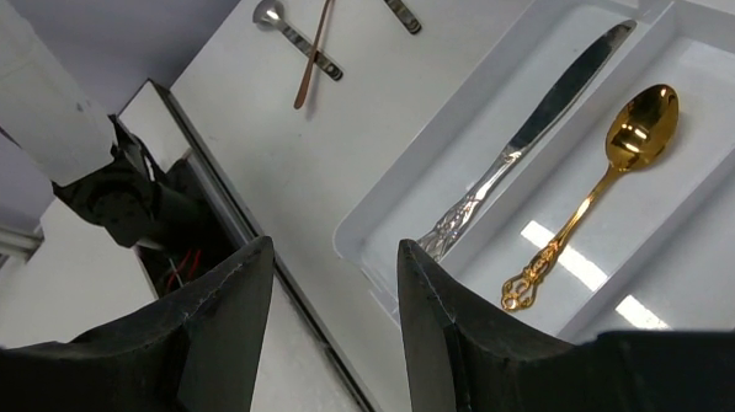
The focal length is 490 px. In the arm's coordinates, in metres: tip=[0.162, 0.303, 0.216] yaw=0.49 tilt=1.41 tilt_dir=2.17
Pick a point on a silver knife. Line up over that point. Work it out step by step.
Silver knife: pixel (448, 229)
Going straight down, the gripper lands at: (525, 350)
Offset right in the picture ≈ -0.039 m
Offset up in the picture ≈ 0.088 m
Picture right, in the arm's axes = (cos(yaw), sin(yaw)) = (cos(0.49), sin(0.49)) = (0.882, 0.471)
Picture up, in the arm's axes = (-sin(yaw), cos(yaw)) = (-0.471, 0.882)
Move = offset right × picture right + offset up × picture up = -0.039 × (0.882, 0.471) + 0.088 × (-0.471, 0.882) = (-0.076, 0.059) m
Goal = tip + move = (0.162, 0.303) + (-0.076, 0.059) = (0.086, 0.362) m
Length of the move = √((-0.076)² + 0.059²) = 0.096 m
Lined up already (within 0.02 m)? 0.096 ≥ 0.02, so no
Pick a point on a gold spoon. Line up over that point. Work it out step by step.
Gold spoon: pixel (640, 133)
Going straight down, the gripper lands at: (525, 350)
Offset right in the picture ≈ 0.093 m
Offset up in the picture ≈ 0.113 m
Picture right, in the arm's axes = (cos(yaw), sin(yaw)) = (cos(0.49), sin(0.49)) = (0.882, 0.471)
Picture up, in the arm's axes = (-sin(yaw), cos(yaw)) = (-0.471, 0.882)
Move = offset right × picture right + offset up × picture up = 0.093 × (0.882, 0.471) + 0.113 × (-0.471, 0.882) = (0.029, 0.143) m
Goal = tip + move = (0.162, 0.303) + (0.029, 0.143) = (0.191, 0.446) m
Length of the move = √(0.029² + 0.143²) = 0.146 m
Lined up already (within 0.02 m)? 0.146 ≥ 0.02, so no
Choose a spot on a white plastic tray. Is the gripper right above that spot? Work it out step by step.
White plastic tray: pixel (681, 44)
Going straight down, the gripper lands at: (525, 350)
Offset right in the picture ≈ 0.131 m
Offset up in the picture ≈ 0.176 m
Picture right, in the arm's axes = (cos(yaw), sin(yaw)) = (cos(0.49), sin(0.49)) = (0.882, 0.471)
Picture up, in the arm's axes = (-sin(yaw), cos(yaw)) = (-0.471, 0.882)
Move = offset right × picture right + offset up × picture up = 0.131 × (0.882, 0.471) + 0.176 × (-0.471, 0.882) = (0.033, 0.217) m
Goal = tip + move = (0.162, 0.303) + (0.033, 0.217) = (0.195, 0.520) m
Length of the move = √(0.033² + 0.217²) = 0.219 m
Lined up (within 0.02 m)? 0.219 ≥ 0.02, so no
